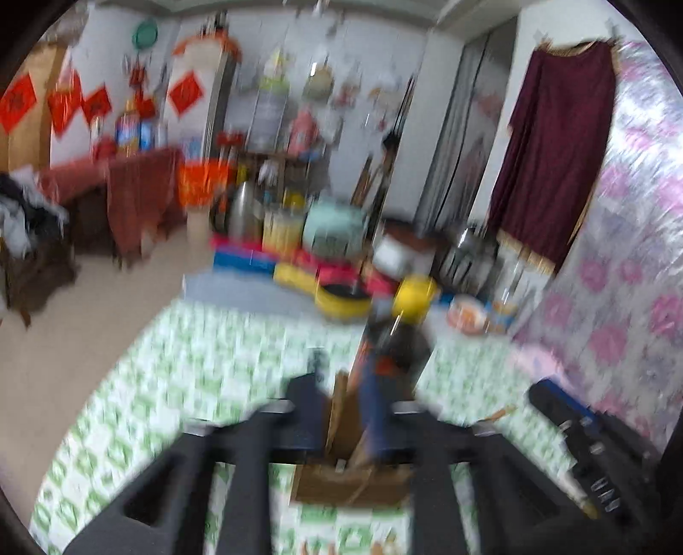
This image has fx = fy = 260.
Let me know the depth of the spot at [343, 324].
Options: 3.9 feet | 2.1 feet
2.1 feet

Between the spot at [295, 479] and the spot at [293, 159], which is nearer the lens?
Options: the spot at [295, 479] | the spot at [293, 159]
the spot at [295, 479]

what is distance of the spot at [213, 87] to the camera
Options: 4.8 feet | 7.2 feet
4.8 feet

Give me the range from the camera to the spot at [302, 127].
Options: 5.5 feet | 8.2 feet
5.5 feet

I'd like the distance from the camera to the spot at [153, 142].
Options: 2.1 feet | 3.9 feet | 7.2 feet
3.9 feet

Determine the distance from the spot at [302, 127] to the spot at [293, 159].
Options: 0.9 feet | 0.4 feet | 1.9 feet | 0.2 feet
0.9 feet

